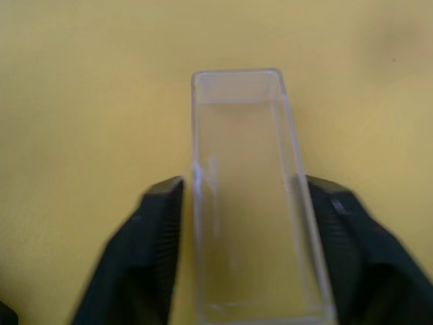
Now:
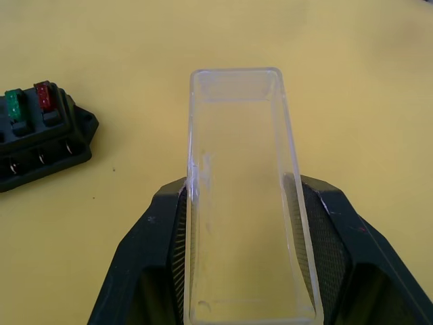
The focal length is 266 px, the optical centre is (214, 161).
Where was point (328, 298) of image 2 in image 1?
on the gripper
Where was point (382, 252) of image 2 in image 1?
on the gripper
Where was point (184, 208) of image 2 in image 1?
on the gripper
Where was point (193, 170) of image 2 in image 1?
moved
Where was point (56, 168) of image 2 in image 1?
out of view
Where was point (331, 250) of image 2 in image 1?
on the gripper
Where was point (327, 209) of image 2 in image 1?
on the gripper
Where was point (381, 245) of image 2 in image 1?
on the gripper
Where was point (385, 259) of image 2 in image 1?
on the gripper
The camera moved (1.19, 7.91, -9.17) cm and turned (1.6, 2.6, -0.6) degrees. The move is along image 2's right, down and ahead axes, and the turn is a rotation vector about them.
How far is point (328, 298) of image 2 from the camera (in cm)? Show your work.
Match in image 1: it moves with the camera, so can't triangulate
Depth by eye: about 6.4 cm
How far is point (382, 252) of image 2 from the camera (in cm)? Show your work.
Match in image 1: it moves with the camera, so can't triangulate
Depth by eye: about 6.0 cm
